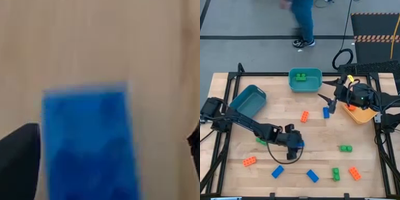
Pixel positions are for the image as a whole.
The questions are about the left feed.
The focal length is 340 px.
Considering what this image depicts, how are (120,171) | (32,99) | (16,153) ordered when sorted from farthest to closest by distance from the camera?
(32,99)
(120,171)
(16,153)

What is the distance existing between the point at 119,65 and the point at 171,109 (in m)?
0.029

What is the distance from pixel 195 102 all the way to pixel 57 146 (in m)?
0.065

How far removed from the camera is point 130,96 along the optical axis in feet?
0.481

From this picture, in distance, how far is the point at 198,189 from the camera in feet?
0.457

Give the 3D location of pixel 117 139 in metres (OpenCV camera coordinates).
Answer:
(0.006, 0.014, 0.123)

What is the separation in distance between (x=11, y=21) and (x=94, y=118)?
0.064m

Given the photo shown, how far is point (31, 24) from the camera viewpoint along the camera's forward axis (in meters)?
0.151

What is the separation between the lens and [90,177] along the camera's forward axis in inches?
4.65

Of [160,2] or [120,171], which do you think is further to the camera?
[160,2]

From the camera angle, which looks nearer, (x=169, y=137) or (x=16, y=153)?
(x=16, y=153)

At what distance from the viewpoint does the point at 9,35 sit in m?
0.149

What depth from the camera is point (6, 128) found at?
5.46 inches

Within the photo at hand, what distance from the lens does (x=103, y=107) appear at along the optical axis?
0.411 feet

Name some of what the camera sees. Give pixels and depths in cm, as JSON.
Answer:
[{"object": "small blue studded plastic block", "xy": [93, 178], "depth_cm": 11.8}]

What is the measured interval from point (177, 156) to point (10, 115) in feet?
0.235

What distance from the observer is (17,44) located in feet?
0.486

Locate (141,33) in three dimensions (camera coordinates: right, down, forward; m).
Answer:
(0.019, -0.031, 0.155)
